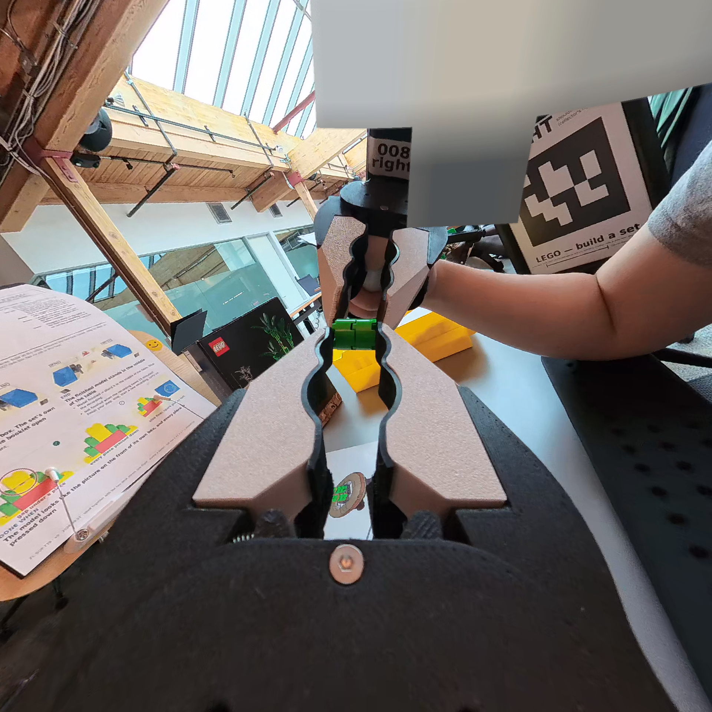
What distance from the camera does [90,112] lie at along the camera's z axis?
2.36 m

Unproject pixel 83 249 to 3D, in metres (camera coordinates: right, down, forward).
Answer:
(-3.346, -1.310, 3.670)

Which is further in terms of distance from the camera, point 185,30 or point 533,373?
point 185,30

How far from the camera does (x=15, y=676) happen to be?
4.858ft

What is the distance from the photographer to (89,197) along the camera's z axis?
270.3cm

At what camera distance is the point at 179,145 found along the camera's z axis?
3.85 metres

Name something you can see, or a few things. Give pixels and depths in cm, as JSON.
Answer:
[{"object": "wooden board", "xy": [22, 585], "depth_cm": 30.1}, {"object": "black lego box", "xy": [246, 346], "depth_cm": 51.5}]

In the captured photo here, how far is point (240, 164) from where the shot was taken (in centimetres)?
491.0

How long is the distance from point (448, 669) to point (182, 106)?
5862 millimetres

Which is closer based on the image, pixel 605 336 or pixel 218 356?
pixel 605 336

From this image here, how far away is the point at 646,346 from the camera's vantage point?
12.41 inches

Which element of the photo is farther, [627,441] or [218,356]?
[218,356]

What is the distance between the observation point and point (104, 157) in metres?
3.60

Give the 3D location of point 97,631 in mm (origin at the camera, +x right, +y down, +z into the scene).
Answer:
(-40, 43, 46)

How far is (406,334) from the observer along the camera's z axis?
1.894 ft

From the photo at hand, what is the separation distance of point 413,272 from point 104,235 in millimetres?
3587

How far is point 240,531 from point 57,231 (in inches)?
201.94

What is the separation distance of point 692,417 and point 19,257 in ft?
16.32
